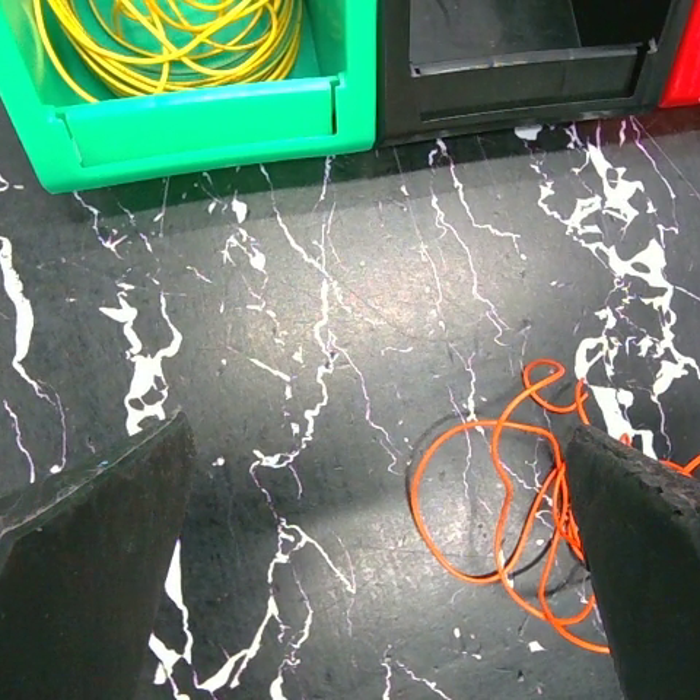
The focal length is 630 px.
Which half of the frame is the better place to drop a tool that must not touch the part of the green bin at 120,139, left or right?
right

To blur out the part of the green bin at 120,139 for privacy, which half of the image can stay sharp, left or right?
right

